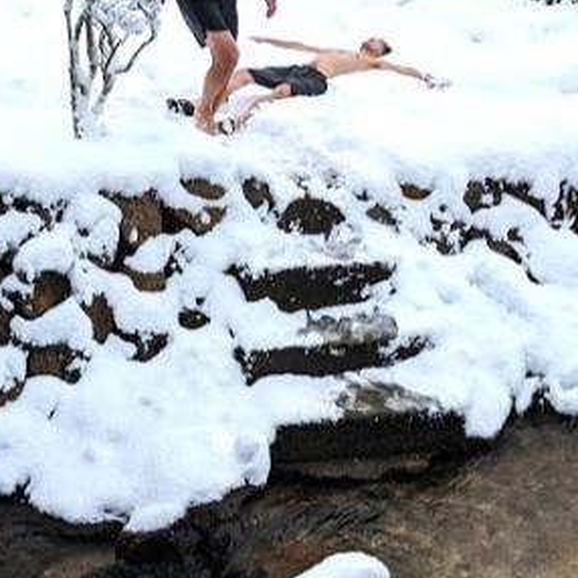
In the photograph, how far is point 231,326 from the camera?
226 inches

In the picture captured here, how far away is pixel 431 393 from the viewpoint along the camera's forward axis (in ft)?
18.3

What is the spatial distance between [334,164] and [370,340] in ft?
3.60

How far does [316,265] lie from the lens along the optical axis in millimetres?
5830

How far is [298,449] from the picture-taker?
540 centimetres

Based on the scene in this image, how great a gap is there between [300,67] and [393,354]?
8.32 ft

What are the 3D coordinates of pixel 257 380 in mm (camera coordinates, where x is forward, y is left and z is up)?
(5593, 155, -449)

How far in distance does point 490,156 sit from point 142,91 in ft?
7.76

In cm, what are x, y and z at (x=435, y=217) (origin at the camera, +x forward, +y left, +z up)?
(623, -79, 39)

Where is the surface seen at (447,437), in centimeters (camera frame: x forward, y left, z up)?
(553, -76, -71)

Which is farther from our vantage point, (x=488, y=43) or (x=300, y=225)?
(x=488, y=43)

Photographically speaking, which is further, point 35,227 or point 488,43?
point 488,43

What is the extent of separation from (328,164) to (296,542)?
87.6 inches

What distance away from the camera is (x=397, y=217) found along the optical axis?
616 cm

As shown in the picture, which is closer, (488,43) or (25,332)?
(25,332)

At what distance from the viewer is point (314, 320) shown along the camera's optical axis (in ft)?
19.1

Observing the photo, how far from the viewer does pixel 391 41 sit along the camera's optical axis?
9417 mm

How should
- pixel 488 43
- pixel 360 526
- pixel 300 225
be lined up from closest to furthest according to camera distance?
pixel 360 526
pixel 300 225
pixel 488 43

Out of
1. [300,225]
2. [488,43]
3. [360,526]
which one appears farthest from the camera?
[488,43]

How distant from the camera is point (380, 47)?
801 cm

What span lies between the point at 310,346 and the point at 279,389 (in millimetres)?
269

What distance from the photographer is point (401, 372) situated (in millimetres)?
5692

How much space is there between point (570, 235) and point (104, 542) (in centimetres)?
311
